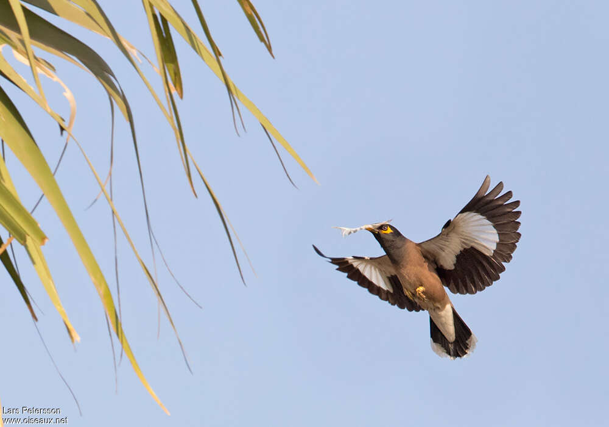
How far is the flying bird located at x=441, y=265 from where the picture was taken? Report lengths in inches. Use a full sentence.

The flying bird located at x=441, y=265 sits 45.2 inches from the camera.

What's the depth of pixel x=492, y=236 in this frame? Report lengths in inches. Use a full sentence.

From the lens, pixel x=492, y=236 is about 42.3 inches away.

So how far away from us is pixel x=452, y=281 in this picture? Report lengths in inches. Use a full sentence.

From where the picture was taken, pixel x=452, y=281 is about 44.8 inches away.

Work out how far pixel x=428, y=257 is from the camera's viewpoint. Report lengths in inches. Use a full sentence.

From the viewpoint of this photo, pixel x=428, y=257 is 45.2 inches away.

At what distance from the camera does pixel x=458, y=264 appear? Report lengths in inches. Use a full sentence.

Along the camera's viewing axis, pixel x=458, y=264 is 44.5 inches out.

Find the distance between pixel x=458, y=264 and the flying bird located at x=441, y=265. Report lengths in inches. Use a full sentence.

Pixel x=458, y=264 and the flying bird located at x=441, y=265 sit about 0.9 inches from each other.

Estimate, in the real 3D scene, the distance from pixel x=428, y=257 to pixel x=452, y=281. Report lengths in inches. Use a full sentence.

The real-world distance between pixel x=428, y=257 and pixel x=452, y=281 is approximately 1.5 inches.

